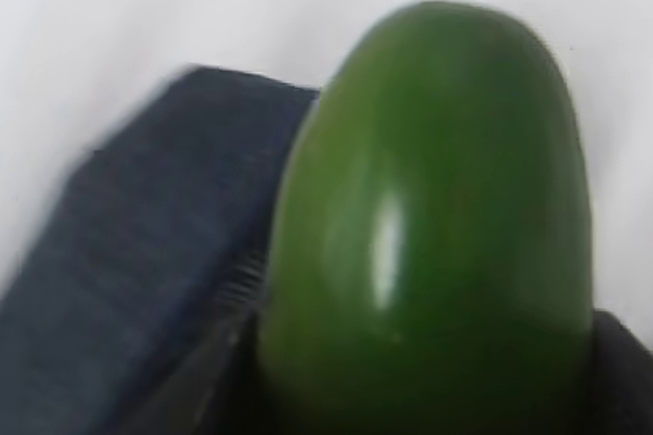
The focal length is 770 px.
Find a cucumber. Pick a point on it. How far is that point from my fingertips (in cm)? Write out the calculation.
Where the fingertips would meet: at (415, 357), depth ≈ 12.1 cm
Cucumber: at (425, 323), depth ≈ 8.6 cm
Ahead = object depth − fingertip depth = 8.6 − 12.1 = -3.5 cm
Right of the fingertips ≈ 0.1 cm
Down from the fingertips ≈ -1.1 cm
Total distance = √(ahead² + right² + down²) = √((-3.5)² + 0.1² + (-1.1)²) = 3.7 cm
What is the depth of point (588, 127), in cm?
34.8
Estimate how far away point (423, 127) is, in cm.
8.6
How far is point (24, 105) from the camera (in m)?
0.50
